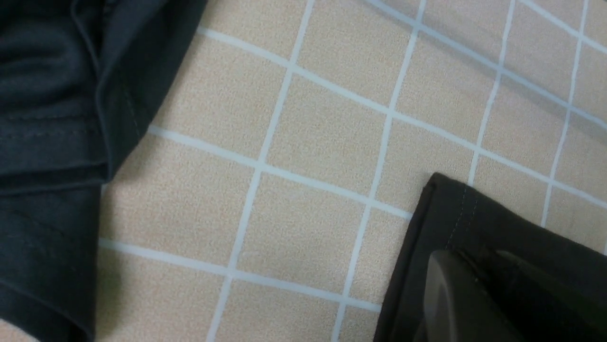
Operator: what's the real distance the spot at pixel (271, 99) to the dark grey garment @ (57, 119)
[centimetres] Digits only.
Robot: 6.9
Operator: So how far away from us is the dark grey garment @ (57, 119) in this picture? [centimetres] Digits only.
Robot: 12.6
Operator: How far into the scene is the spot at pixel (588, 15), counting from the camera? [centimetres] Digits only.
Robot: 22.8
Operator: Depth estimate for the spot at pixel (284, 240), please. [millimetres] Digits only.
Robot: 157
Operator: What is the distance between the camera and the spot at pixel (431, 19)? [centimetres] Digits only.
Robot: 18.8
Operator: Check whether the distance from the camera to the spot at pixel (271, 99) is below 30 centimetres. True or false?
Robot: true
